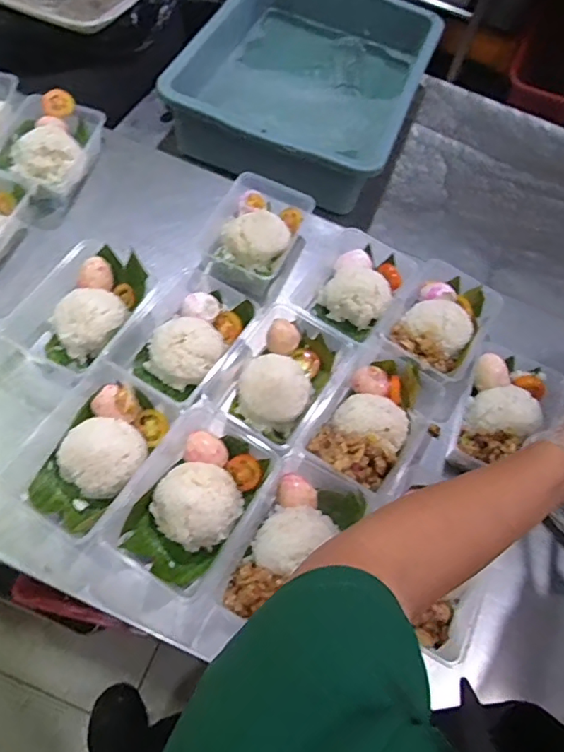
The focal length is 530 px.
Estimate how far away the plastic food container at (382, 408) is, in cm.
62.8
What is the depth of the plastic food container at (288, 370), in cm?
63.8
